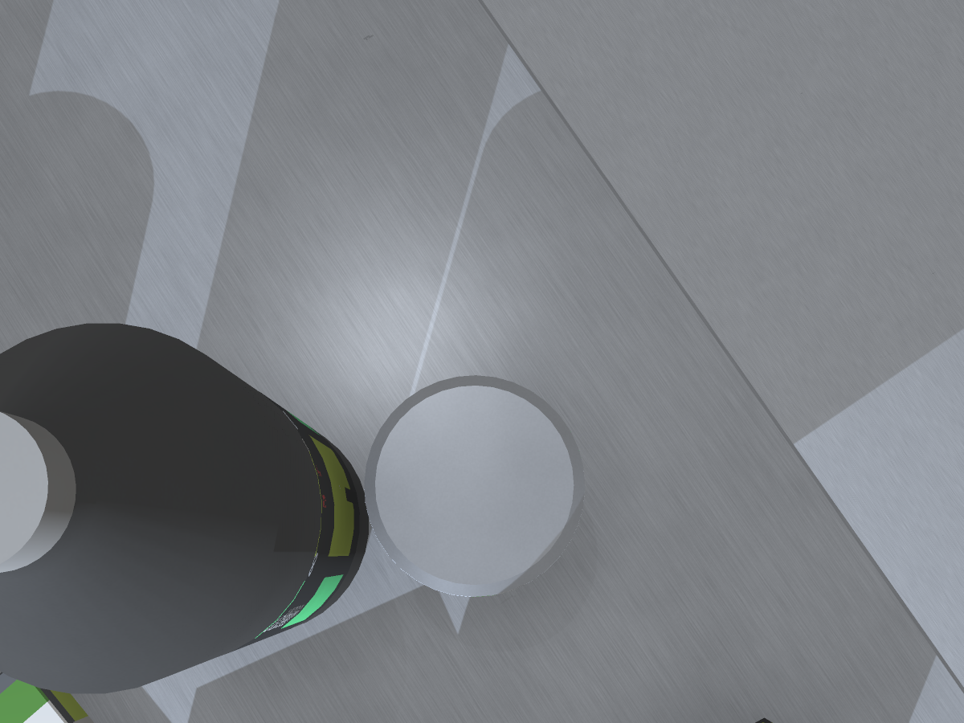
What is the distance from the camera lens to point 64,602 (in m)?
0.267

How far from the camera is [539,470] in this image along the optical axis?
0.433 meters

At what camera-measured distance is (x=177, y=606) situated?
288mm

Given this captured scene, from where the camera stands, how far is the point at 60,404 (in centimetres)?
26.8

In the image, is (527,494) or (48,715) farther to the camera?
(48,715)

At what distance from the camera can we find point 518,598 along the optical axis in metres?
0.535

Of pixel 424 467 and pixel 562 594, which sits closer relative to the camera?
pixel 424 467

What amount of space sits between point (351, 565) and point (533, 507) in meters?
0.102

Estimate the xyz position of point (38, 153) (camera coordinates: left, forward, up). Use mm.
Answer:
(192, 564, 90)

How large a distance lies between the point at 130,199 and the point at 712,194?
1.065 meters

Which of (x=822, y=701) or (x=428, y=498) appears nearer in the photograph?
(x=428, y=498)

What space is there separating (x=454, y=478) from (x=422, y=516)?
0.054 ft

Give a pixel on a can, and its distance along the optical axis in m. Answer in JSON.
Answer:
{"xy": [474, 486], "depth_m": 0.432}

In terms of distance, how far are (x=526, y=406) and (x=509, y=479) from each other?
0.025 m

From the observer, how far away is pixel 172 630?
29.2 centimetres

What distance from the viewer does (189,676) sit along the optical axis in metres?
0.532

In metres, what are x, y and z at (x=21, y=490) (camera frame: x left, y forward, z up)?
(0.082, 0.232, -0.023)

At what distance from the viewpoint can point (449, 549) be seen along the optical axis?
1.409 feet
